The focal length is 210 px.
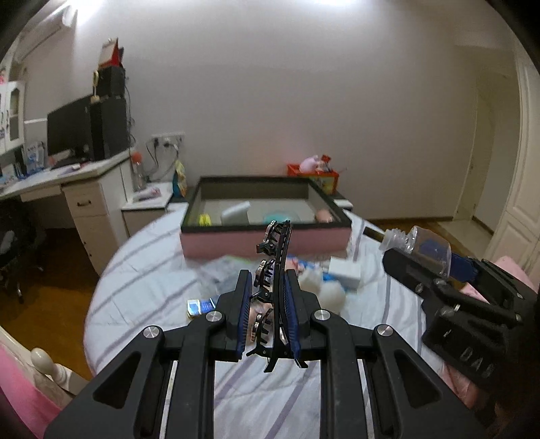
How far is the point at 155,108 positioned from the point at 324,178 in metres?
1.244

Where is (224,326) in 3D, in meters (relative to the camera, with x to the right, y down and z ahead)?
(-0.016, 0.041, 0.074)

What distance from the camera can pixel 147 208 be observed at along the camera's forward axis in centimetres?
104.0

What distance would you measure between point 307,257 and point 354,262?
8.1 cm

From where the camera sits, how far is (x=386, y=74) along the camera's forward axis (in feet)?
3.898

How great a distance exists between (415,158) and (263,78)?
164.4 cm

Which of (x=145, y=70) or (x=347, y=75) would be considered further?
(x=347, y=75)

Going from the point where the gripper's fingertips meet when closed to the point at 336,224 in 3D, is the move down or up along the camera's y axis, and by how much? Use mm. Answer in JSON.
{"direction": "up", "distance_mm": 32}

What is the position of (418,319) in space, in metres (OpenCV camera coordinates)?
(0.211, 0.134, 0.205)

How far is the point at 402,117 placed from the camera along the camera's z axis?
4.605 feet

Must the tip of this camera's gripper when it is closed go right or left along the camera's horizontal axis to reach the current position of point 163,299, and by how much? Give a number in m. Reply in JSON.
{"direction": "left", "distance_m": 0.131}

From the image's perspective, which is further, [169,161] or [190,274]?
[169,161]

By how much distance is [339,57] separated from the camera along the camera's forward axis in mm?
1106

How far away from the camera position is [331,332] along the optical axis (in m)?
0.065

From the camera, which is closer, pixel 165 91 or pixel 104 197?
pixel 104 197

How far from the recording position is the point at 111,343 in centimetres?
15.8

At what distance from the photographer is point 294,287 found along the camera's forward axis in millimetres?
96

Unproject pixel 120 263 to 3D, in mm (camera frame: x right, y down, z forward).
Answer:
(-233, 67, 274)

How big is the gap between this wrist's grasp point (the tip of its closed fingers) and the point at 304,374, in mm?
126

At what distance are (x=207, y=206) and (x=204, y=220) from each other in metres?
0.084

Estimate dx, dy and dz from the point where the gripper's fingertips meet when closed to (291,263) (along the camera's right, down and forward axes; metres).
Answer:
(0.033, 0.016, 0.121)

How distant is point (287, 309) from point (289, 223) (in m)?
0.060

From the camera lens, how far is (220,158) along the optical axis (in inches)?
53.70

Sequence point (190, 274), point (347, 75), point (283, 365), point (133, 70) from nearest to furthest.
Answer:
point (283, 365) < point (190, 274) < point (133, 70) < point (347, 75)

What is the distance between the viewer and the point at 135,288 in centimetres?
23.8

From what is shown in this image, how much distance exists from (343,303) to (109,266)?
35.1 centimetres

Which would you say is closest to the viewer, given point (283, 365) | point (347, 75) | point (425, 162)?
point (283, 365)
